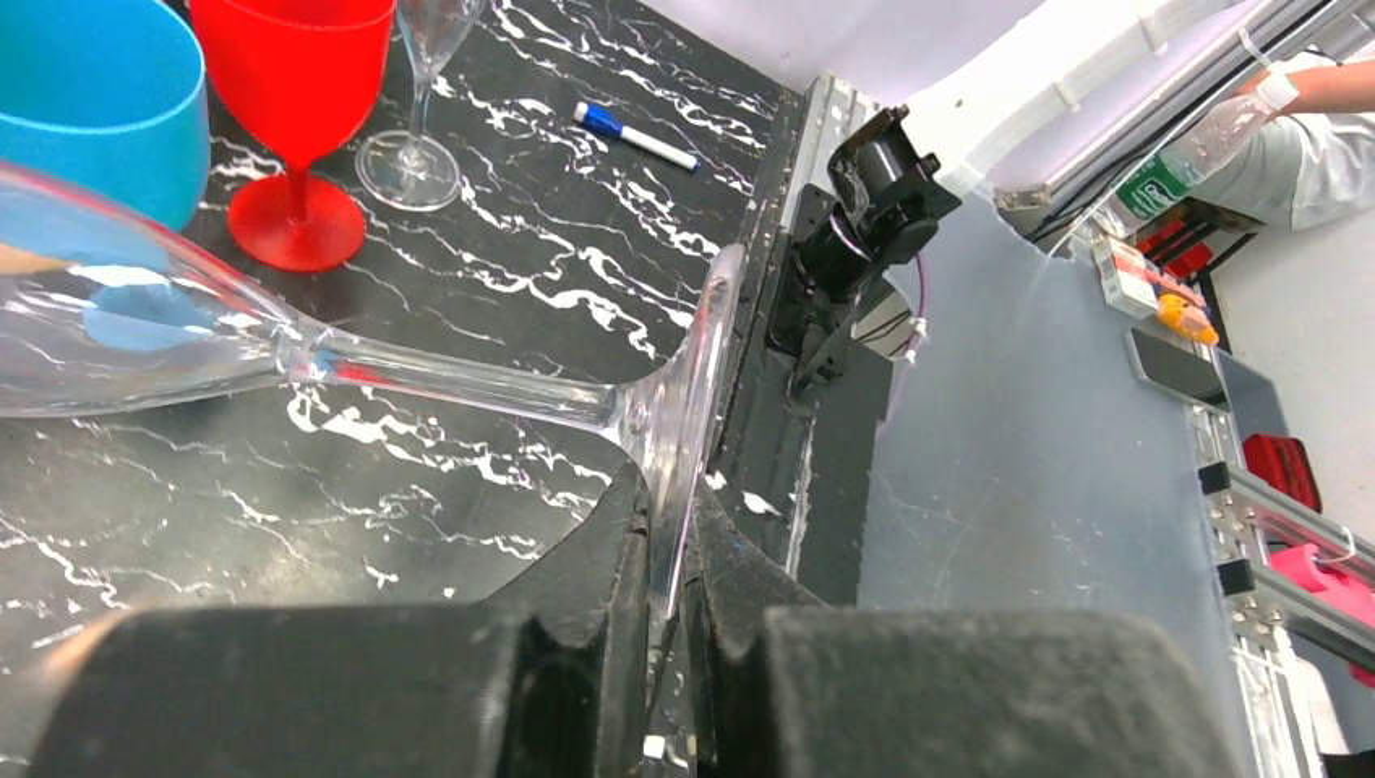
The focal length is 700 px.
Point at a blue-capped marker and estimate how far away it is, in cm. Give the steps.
Position in the image: (594, 117)
Edge pixels: (577, 109), (695, 167)
Span in pixels = sqrt((695 - 577)^2 + (167 - 109)^2) = 131 px
Physical span: about 10.7 cm
Distance from the camera = focal length * physical span / span in pixels = 700 * 10.7 / 131 = 57.2 cm
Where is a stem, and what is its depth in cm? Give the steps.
Position in the image: (355, 360)
Edge pixels: (300, 351), (618, 411)
Span in pixels = sqrt((618 - 300)^2 + (411 - 351)^2) = 324 px
Physical span: about 6.2 cm
Distance from the camera = focal length * physical span / span in pixels = 700 * 6.2 / 324 = 13.4 cm
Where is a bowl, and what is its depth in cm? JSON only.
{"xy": [102, 60], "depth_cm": 27.8}
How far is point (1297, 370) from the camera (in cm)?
215.1
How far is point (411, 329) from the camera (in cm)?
42.4
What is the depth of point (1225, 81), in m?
0.635
